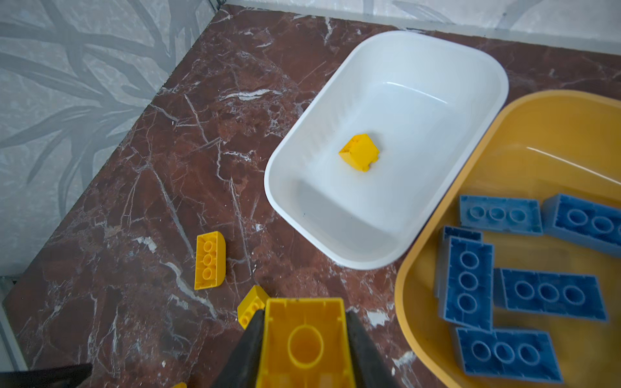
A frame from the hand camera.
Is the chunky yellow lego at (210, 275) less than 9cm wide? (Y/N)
Y
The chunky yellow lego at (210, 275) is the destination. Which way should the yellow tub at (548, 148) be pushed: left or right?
left
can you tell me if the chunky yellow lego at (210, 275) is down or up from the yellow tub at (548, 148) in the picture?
down
